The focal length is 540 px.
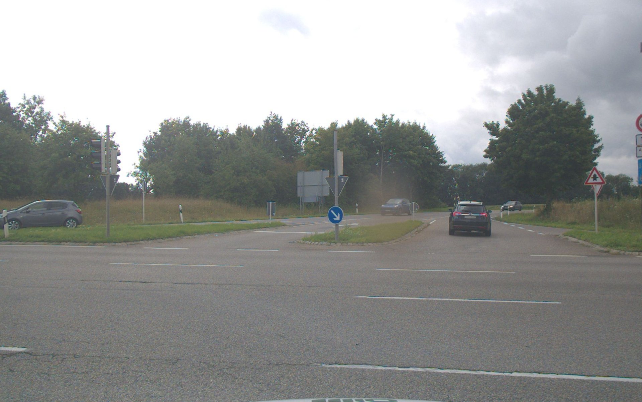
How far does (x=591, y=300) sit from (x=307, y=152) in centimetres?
5366

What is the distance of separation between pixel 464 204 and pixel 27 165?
118 feet

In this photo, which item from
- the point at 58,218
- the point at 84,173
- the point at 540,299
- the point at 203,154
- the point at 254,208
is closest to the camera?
the point at 540,299

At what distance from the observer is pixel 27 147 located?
43.1 metres

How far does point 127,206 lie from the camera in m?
39.7

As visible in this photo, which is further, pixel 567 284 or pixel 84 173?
pixel 84 173

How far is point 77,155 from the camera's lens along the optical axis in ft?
126

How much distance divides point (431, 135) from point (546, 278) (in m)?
66.4

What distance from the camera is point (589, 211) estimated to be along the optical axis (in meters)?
38.6

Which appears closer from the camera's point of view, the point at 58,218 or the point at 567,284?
the point at 567,284

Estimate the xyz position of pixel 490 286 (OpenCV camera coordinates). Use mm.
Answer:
(2848, 1471, 9359)

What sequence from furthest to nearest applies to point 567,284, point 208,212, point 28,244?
point 208,212 → point 28,244 → point 567,284

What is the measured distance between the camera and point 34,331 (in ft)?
21.0

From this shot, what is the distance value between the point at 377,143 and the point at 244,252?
194 ft

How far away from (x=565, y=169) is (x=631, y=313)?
40928 millimetres

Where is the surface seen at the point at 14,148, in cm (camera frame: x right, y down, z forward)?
(-2452, -368, 4241)

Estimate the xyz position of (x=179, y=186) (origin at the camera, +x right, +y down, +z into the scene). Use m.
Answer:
(-14.91, -1.10, 54.76)

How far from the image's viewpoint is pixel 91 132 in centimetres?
3891

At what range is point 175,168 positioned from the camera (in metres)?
55.0

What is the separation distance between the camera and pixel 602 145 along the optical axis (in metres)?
61.8

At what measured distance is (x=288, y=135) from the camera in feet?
219

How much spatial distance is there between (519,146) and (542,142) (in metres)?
1.86

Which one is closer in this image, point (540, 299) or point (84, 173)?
point (540, 299)
